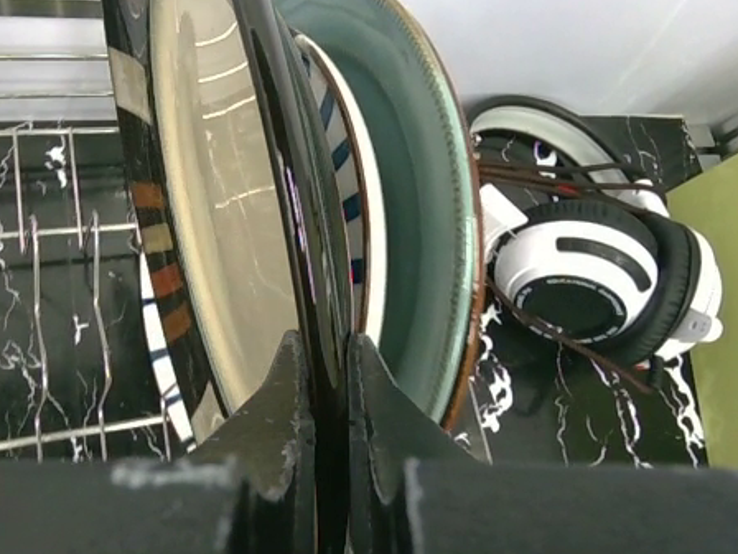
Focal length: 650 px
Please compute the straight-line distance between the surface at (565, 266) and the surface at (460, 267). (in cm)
20.5 cm
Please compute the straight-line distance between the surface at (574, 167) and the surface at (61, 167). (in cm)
34.9 cm
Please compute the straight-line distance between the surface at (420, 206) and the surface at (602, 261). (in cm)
21.0 cm
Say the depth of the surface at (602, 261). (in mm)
379 mm
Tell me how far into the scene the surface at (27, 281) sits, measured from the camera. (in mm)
351 mm
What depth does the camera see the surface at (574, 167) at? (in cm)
47.8 cm
